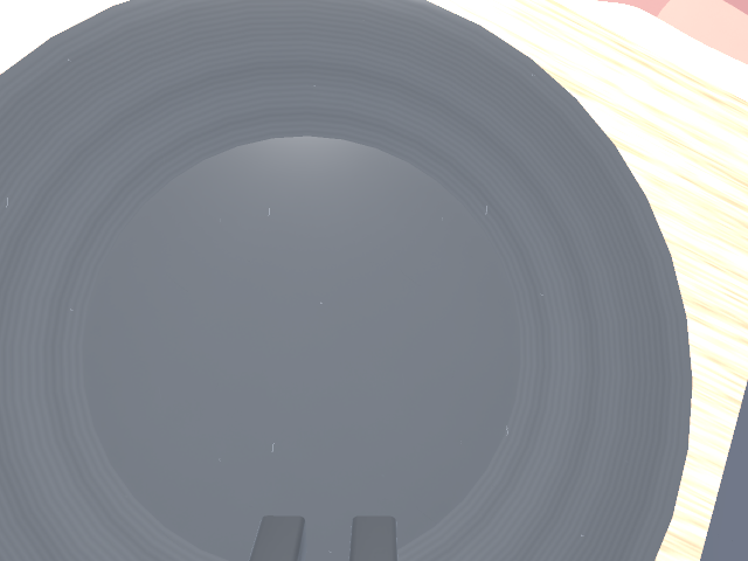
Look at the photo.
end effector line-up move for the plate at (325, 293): 11 millimetres left and 14 millimetres up
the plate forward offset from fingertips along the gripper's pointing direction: 101 millimetres
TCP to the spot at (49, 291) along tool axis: 84 millimetres
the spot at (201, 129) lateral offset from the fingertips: 56 millimetres left
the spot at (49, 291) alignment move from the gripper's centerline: 98 millimetres left and 20 millimetres up
